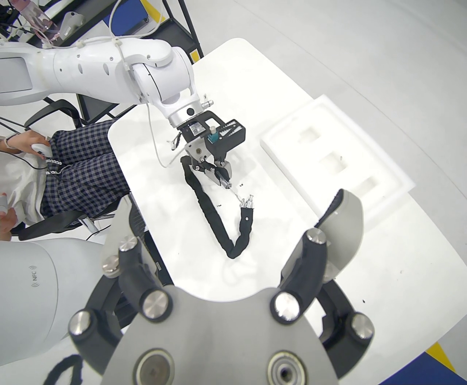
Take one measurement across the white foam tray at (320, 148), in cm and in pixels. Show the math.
Physical size ~ 33.7 cm
Opposite edges: (287, 116), (382, 216)
Apparent size = sqrt((382 - 287)**2 + (216 - 116)**2) = 138 px
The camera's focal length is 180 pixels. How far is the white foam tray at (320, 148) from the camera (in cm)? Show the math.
Depth = focal length * physical size / apparent size = 180 * 33.7 / 138 = 44.0 cm
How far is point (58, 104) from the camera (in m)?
0.73
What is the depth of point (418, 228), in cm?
36.9
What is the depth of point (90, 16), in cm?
66.4
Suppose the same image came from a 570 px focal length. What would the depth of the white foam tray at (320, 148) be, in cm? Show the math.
Depth = focal length * physical size / apparent size = 570 * 33.7 / 138 = 139.2 cm
